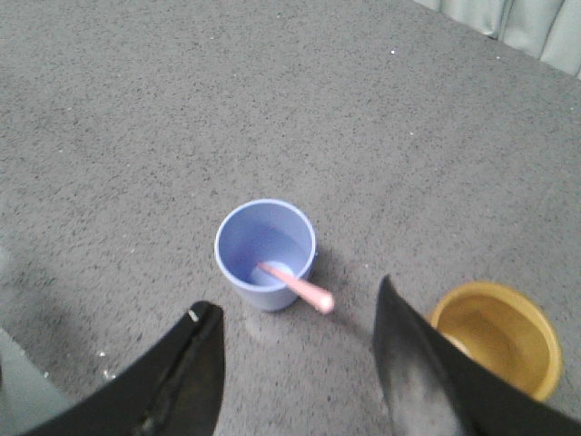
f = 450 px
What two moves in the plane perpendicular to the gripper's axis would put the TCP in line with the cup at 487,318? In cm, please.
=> 14.8 cm to the right, 12.9 cm down
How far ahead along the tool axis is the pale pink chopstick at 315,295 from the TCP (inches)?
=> 4.6 in
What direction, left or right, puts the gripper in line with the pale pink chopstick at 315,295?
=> Right
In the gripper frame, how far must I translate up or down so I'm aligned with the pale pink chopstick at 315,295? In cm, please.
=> 6.2 cm down
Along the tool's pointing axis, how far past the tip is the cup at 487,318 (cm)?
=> 19.5 cm
